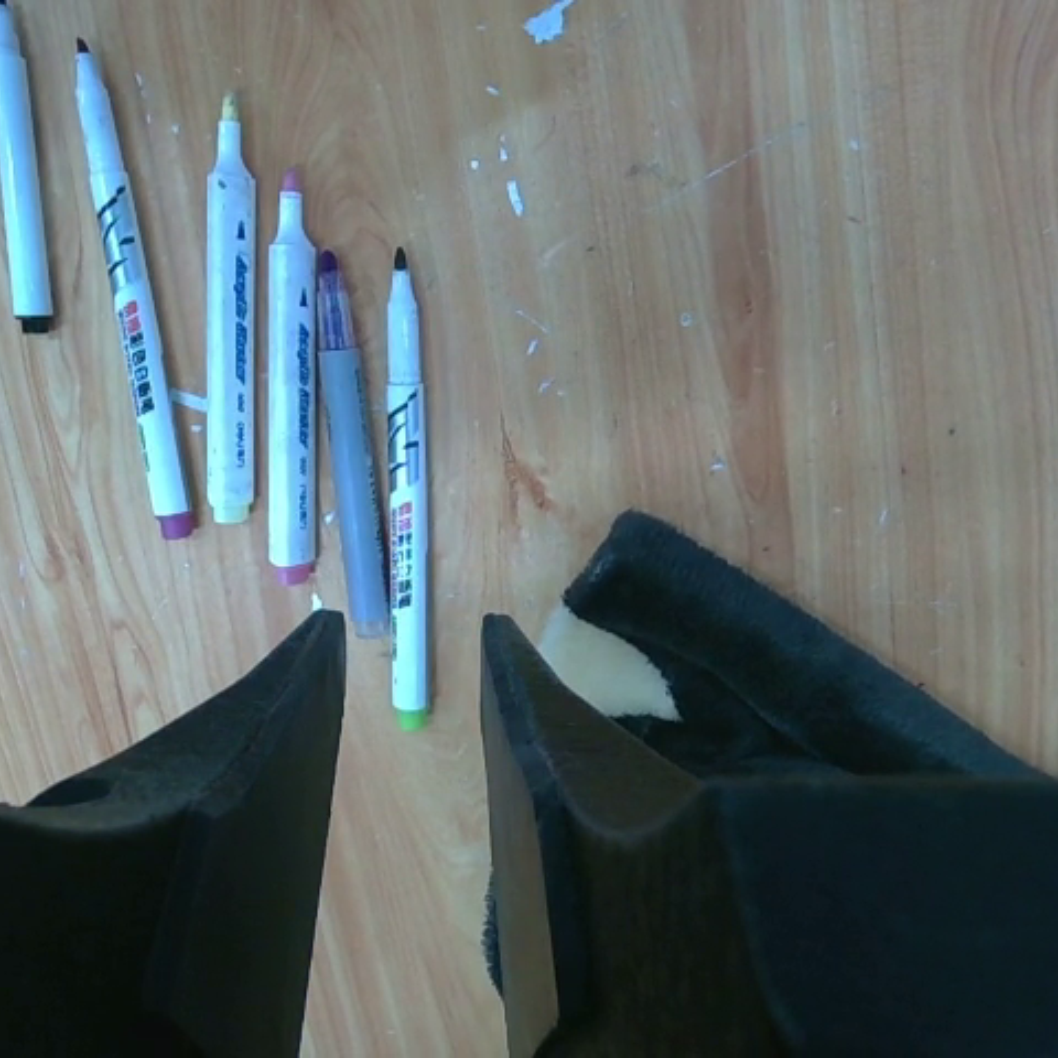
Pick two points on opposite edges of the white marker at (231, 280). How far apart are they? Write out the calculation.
True size ≈ 11.2 cm
Endpoints: (231, 95), (231, 523)
Size in the image = 523 - 95 = 428 px
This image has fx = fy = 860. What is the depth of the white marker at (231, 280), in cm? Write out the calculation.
Depth = focal length × true size / size in the image = 860 × 11.2 / 428 = 22.5 cm
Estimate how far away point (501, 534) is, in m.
0.242
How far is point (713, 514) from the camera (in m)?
0.233
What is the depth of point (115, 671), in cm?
26.7
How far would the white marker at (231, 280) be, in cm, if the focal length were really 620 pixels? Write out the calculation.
Depth = focal length × true size / size in the image = 620 × 11.2 / 428 = 16.2 cm
